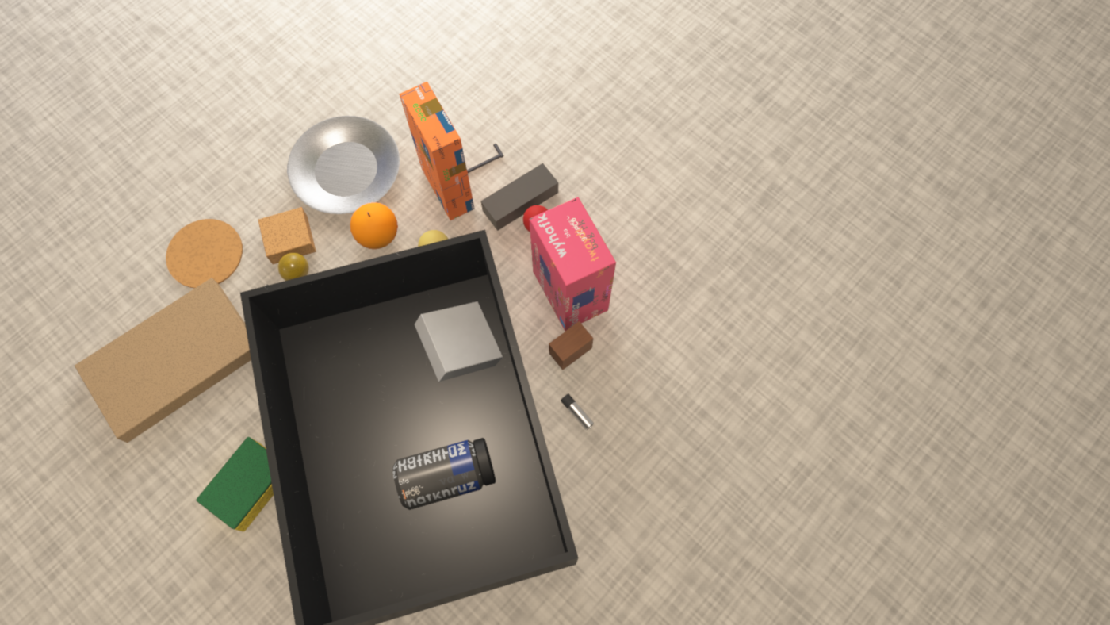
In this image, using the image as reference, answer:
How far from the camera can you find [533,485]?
1.023 metres

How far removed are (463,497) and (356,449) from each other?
0.148 meters

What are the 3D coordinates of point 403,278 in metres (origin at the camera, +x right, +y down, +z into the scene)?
(-0.193, -0.043, 1.056)

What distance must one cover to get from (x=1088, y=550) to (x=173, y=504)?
111.0 cm

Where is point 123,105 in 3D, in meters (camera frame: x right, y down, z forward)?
(-0.631, -0.302, 1.216)

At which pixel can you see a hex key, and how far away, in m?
(489, 160), 1.177 m

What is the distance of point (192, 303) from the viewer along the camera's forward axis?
107.9 cm

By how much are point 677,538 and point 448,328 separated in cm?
37.7

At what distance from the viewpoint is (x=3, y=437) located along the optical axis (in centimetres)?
104.8

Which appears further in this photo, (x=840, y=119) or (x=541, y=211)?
(x=840, y=119)

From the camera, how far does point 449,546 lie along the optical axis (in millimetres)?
998

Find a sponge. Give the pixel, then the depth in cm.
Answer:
(239, 487), 98.9 cm

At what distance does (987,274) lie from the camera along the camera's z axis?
112.2cm

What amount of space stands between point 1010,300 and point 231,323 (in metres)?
1.025

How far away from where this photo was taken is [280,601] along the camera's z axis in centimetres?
98.0

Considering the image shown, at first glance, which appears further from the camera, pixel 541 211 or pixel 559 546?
pixel 541 211

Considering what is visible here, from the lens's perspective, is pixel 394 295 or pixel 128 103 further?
pixel 128 103

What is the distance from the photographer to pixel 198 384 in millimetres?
1042

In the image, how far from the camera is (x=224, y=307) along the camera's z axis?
42.39 inches
